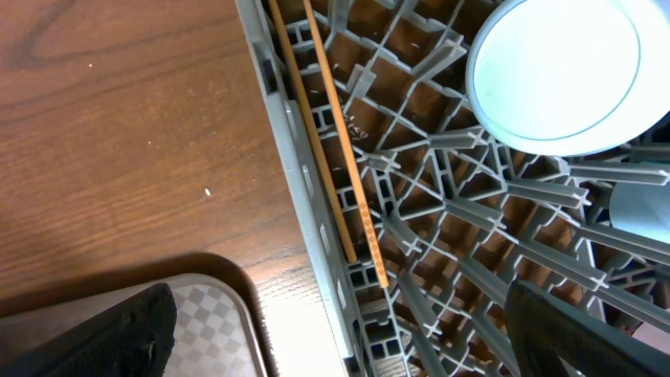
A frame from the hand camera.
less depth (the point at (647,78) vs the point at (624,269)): the point at (647,78)
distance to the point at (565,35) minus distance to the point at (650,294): -11cm
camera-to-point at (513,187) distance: 27cm
